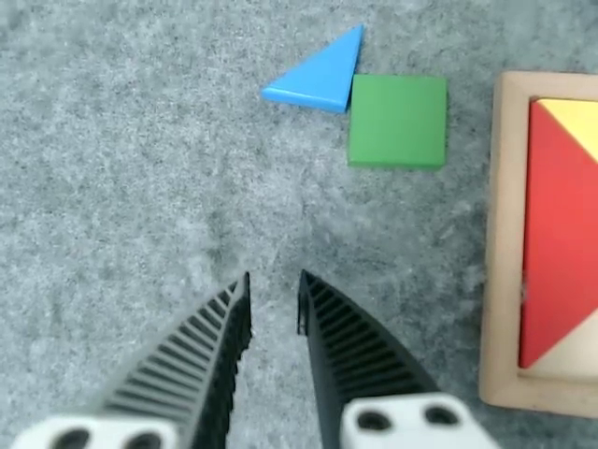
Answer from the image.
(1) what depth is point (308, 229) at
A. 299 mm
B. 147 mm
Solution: B
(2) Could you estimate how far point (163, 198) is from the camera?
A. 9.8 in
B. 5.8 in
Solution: B
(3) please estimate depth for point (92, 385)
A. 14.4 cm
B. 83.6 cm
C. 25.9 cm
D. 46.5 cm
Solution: A
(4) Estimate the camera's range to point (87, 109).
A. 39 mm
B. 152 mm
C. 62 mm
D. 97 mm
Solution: B
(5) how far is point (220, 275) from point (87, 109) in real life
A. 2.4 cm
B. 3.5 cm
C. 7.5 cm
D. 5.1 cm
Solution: C
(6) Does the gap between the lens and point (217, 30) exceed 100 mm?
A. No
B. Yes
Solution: B
